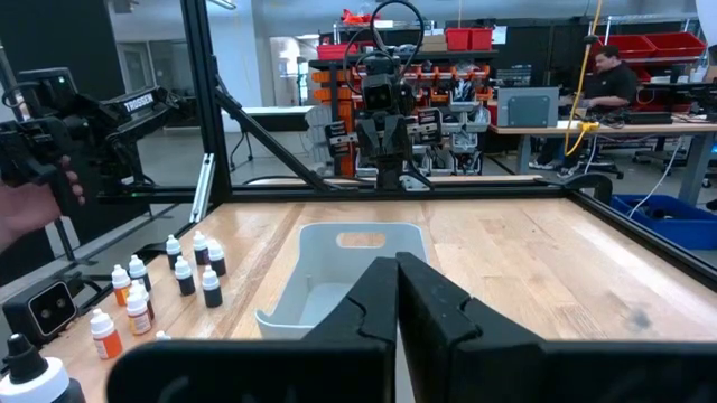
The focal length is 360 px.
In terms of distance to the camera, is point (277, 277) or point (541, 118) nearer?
point (277, 277)

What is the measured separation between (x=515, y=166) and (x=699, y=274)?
211.4 centimetres

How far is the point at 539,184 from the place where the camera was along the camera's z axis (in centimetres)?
77.7

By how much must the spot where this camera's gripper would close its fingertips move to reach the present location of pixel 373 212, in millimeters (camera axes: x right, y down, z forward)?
(14, 0, 593)

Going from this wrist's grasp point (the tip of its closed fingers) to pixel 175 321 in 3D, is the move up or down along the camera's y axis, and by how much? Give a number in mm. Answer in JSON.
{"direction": "down", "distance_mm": 111}

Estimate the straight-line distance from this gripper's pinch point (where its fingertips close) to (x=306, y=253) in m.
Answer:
0.33

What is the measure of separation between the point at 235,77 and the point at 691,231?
4.46 meters

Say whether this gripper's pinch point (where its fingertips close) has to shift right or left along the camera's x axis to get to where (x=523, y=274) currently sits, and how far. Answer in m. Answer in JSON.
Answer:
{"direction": "right", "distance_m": 0.199}

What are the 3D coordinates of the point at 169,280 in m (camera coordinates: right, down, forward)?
(-0.250, 0.103, 0.478)

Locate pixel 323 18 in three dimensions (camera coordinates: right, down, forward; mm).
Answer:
(-427, -2076, 4124)

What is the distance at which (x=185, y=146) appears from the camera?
3838mm

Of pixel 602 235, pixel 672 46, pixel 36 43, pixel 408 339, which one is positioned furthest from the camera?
pixel 672 46

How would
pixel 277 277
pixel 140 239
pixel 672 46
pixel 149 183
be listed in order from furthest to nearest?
pixel 672 46 → pixel 140 239 → pixel 149 183 → pixel 277 277

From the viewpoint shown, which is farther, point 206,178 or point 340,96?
point 340,96

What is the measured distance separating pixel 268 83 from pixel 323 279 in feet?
14.30

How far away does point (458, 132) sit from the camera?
2.10 meters

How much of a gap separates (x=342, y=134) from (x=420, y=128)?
125mm

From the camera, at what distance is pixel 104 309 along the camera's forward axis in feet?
1.37

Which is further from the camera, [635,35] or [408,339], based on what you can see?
[635,35]

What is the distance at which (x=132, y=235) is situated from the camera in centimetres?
246.7

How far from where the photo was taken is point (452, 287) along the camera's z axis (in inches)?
3.20

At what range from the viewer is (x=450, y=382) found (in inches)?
2.41

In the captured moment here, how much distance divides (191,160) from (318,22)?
212.7cm

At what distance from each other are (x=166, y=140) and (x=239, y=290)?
4.25 metres

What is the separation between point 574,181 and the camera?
2.430 feet

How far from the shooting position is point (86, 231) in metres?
2.25

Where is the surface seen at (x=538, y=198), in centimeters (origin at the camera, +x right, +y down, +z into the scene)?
(36.4, -0.7, 75.0)
